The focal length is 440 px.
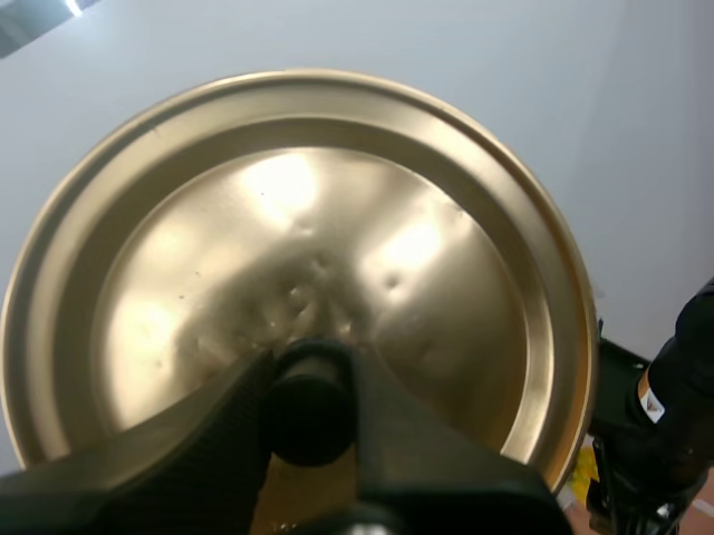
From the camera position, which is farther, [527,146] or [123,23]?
[527,146]

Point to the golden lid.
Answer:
(334, 211)

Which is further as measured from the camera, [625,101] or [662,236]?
[662,236]

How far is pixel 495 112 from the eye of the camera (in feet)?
1.484

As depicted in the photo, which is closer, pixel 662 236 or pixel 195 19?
pixel 195 19

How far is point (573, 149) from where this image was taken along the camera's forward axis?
496mm

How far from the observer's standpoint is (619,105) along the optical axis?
50.8 cm

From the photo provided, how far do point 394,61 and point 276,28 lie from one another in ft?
0.364

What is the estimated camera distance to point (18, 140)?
317 mm

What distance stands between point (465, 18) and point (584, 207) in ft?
0.841

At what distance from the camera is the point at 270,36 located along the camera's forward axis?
1.196 feet

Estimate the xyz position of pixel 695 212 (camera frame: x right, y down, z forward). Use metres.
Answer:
(0.451, -0.074, 0.585)

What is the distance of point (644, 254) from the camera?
0.566m

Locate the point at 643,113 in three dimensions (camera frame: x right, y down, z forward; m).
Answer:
(0.338, -0.187, 0.522)

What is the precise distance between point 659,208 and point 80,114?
0.646 metres

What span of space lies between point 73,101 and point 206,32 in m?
0.116

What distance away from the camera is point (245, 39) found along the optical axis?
0.358m

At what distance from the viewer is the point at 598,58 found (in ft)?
1.596
